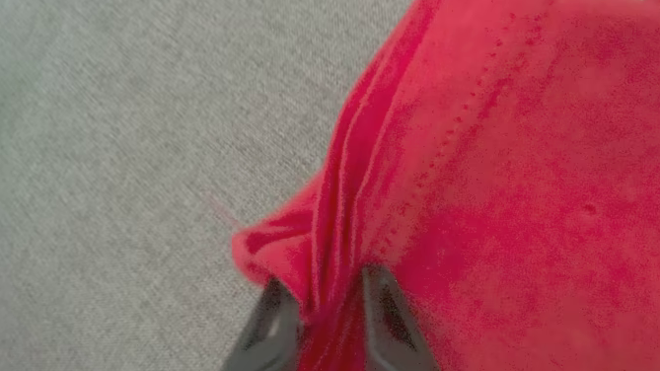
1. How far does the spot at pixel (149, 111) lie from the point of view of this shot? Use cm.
16.3 cm or so.
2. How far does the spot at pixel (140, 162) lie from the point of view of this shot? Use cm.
16.1 cm or so.
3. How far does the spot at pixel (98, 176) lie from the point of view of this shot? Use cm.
16.6 cm or so.
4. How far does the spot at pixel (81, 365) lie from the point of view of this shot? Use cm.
15.6 cm or so.
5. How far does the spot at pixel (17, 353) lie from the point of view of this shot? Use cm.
16.8 cm or so.
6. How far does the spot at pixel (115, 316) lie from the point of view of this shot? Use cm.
15.4 cm or so.
